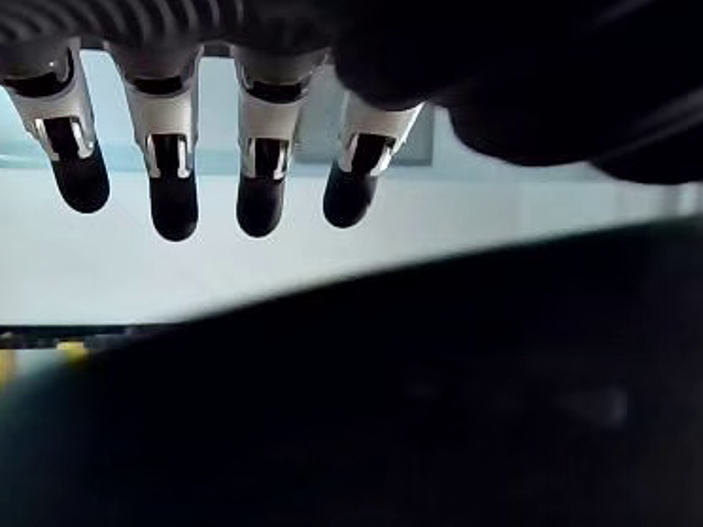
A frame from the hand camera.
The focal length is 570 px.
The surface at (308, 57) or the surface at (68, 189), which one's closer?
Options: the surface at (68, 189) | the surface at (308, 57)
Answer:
the surface at (308, 57)
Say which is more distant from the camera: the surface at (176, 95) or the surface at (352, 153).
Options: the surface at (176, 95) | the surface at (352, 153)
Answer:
the surface at (352, 153)
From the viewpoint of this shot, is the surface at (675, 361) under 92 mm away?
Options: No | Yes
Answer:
Yes
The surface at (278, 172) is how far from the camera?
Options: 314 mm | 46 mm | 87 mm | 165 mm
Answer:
165 mm
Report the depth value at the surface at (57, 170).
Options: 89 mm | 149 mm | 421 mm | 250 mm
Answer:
149 mm
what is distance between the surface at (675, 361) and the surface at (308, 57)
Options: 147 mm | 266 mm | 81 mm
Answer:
81 mm
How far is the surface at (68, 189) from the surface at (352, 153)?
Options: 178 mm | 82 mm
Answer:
82 mm
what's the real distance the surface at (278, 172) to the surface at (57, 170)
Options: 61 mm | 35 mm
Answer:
61 mm
